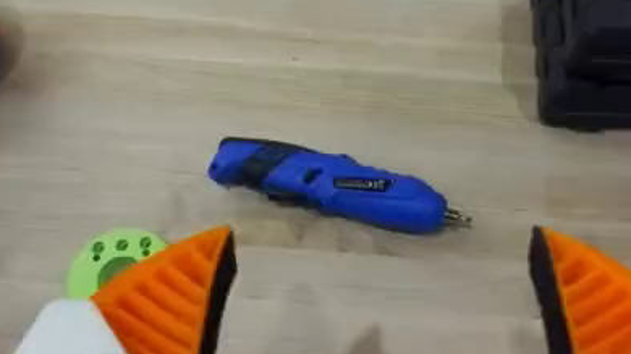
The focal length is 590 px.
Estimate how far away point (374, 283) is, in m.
0.50
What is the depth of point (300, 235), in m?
0.52
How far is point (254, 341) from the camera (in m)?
0.48
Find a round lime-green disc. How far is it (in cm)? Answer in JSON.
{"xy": [122, 246], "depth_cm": 49.7}
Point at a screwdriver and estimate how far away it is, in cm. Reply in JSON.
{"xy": [301, 177], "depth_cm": 49.4}
